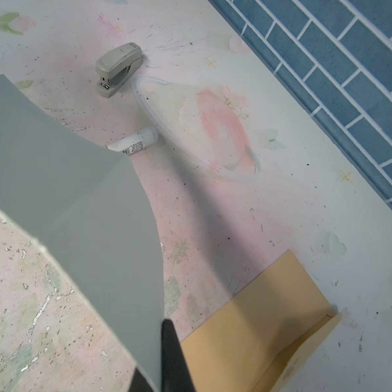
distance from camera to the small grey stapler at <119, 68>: 14.0 in
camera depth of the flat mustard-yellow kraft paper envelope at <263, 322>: 12.3 in
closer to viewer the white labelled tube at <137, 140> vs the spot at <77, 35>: The white labelled tube at <137, 140>
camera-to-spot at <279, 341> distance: 12.3 in
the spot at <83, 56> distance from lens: 15.1 in
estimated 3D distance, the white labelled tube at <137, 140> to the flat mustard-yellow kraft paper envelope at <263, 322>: 11.7 in
